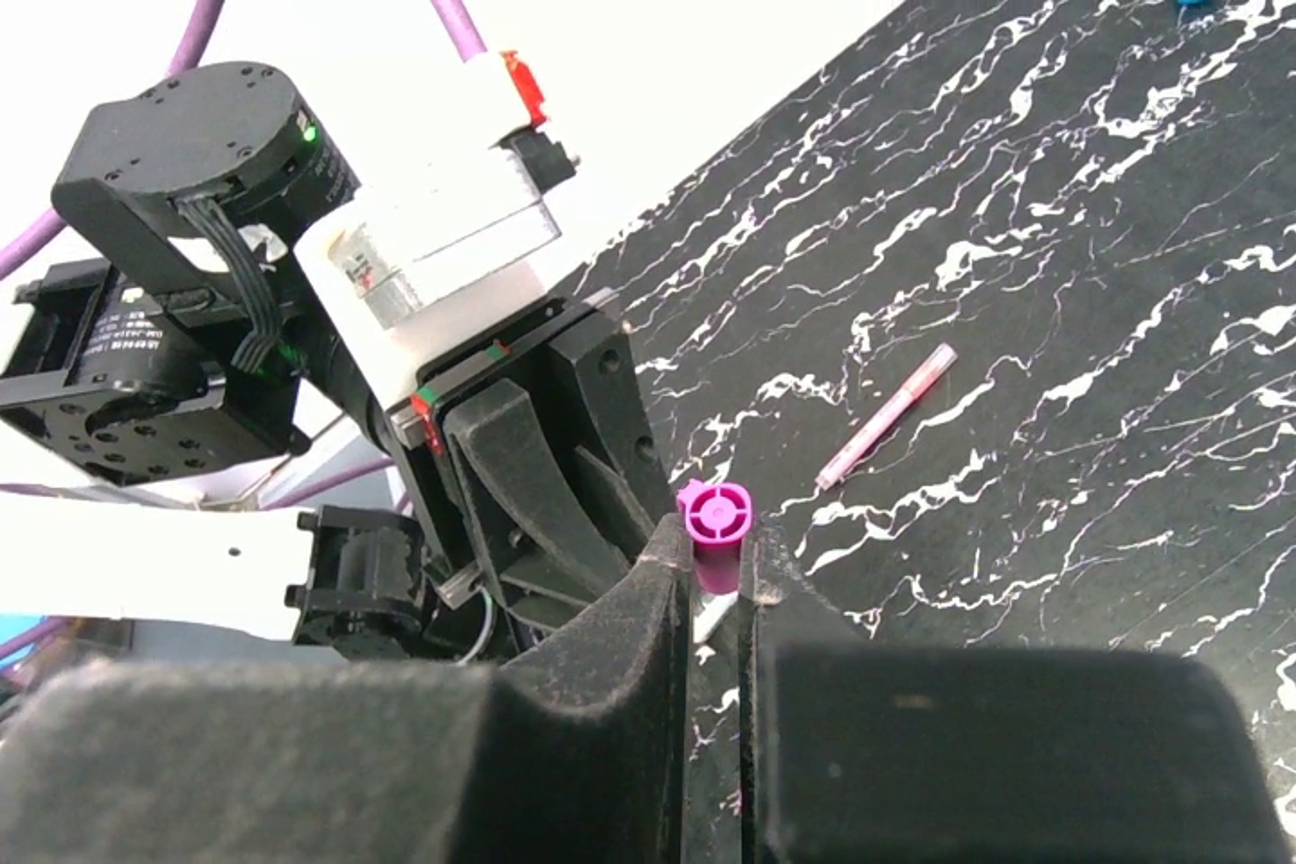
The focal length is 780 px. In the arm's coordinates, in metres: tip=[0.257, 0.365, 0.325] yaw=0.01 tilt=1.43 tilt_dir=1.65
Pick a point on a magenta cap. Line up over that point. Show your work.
Magenta cap: pixel (715, 515)
Going straight down, the gripper lands at: (1003, 758)
Offset right in the picture ≈ 0.006 m (as if seen from straight overhead; perspective puts the point's pixel left of the landing spot)
Offset up in the picture ≈ -0.003 m
Picture right, in the arm's axes = (cos(yaw), sin(yaw)) = (cos(0.01), sin(0.01)) = (1.000, 0.010)
Picture up, in the arm's axes = (-sin(yaw), cos(yaw)) = (-0.010, 1.000)
Move = offset right × picture right + offset up × picture up = 0.006 × (1.000, 0.010) + (-0.003) × (-0.010, 1.000) = (0.006, -0.003) m
Goal = tip + move = (0.257, 0.365) + (0.006, -0.003) = (0.263, 0.362) m
Length of the move = √(0.006² + (-0.003)²) = 0.007 m
Already lined up (within 0.02 m)? 0.007 < 0.02, so yes
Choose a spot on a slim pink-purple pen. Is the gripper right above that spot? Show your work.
Slim pink-purple pen: pixel (886, 420)
Going straight down, the gripper lands at: (1003, 758)
Offset right in the picture ≈ -0.037 m
Offset up in the picture ≈ 0.200 m
Picture right, in the arm's axes = (cos(yaw), sin(yaw)) = (cos(0.01), sin(0.01)) = (1.000, 0.010)
Picture up, in the arm's axes = (-sin(yaw), cos(yaw)) = (-0.010, 1.000)
Move = offset right × picture right + offset up × picture up = -0.037 × (1.000, 0.010) + 0.200 × (-0.010, 1.000) = (-0.039, 0.200) m
Goal = tip + move = (0.257, 0.365) + (-0.039, 0.200) = (0.218, 0.565) m
Length of the move = √((-0.039)² + 0.200²) = 0.204 m
Lined up (within 0.02 m)? 0.204 ≥ 0.02, so no
